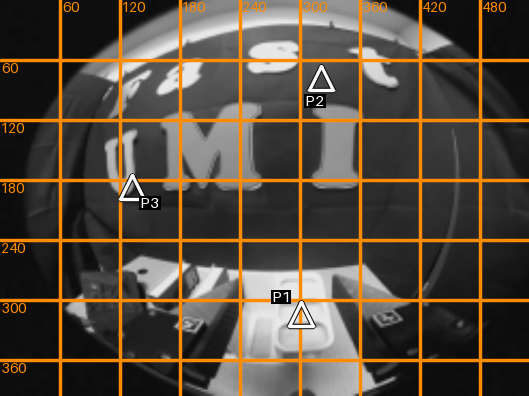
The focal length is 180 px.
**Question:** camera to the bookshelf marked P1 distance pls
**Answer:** The bookshelf marked P1 has a depth from the camera of 10.1 inches.

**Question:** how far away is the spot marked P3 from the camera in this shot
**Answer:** The estimated depth of the spot marked P3 from the camera is 23.0 inches.

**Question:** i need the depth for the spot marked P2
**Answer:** From where the picture was taken, the spot marked P2 is about 16.8 inches away.

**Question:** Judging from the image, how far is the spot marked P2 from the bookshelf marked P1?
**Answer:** As the crow flies, the spot marked P2 to the bookshelf marked P1 is 28.2 inches.

